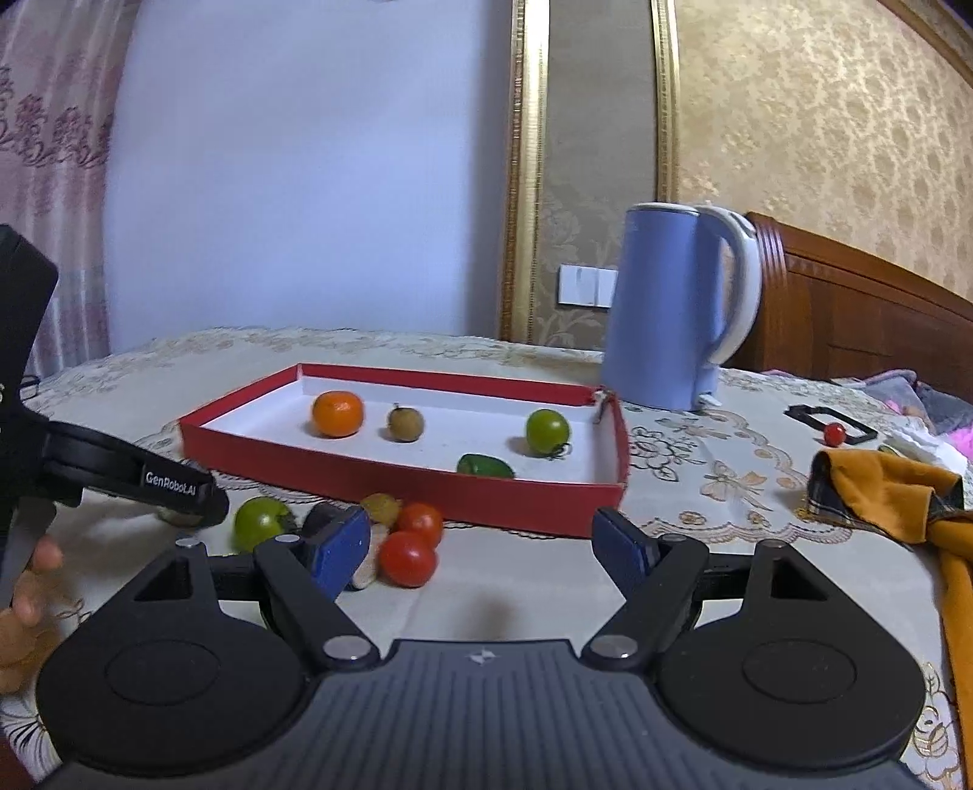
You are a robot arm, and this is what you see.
Operator: Assess: is the green tomato near column 548, row 431 narrow enough for a finger spread of 5 cm?
Robot: yes
Operator: what move in the camera's directions, left/right, up/down and forward/back, gets the blue kettle near column 670, row 338 to where the red tray near column 251, row 415 is?
Robot: left 41.3 cm, then down 8.1 cm, then back 8.4 cm
Operator: Relative to the green tomato near column 548, row 431, how far left/right, up/down and forward/back is the blue kettle near column 670, row 338, using the camera's directions?
Robot: right 15.4 cm, then up 9.2 cm, then forward 12.4 cm
